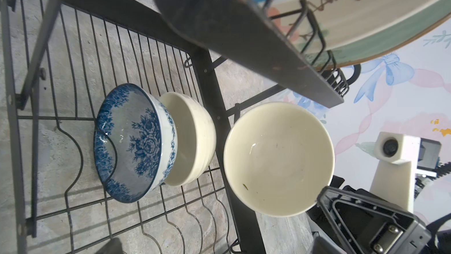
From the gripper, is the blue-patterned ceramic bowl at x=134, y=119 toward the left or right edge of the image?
left
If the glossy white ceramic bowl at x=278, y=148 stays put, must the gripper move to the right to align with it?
yes
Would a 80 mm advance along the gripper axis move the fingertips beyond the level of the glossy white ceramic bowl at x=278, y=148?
no
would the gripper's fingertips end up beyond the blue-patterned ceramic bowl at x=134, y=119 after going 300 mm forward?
yes
